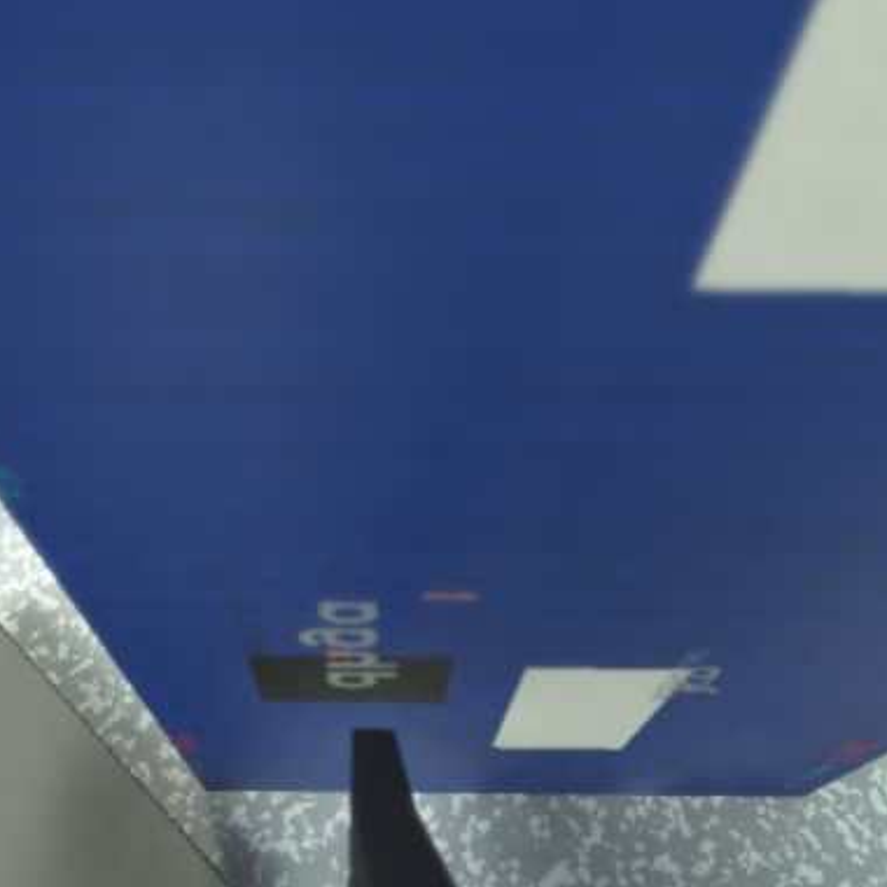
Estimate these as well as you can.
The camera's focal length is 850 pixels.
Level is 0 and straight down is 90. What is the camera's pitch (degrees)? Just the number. 57
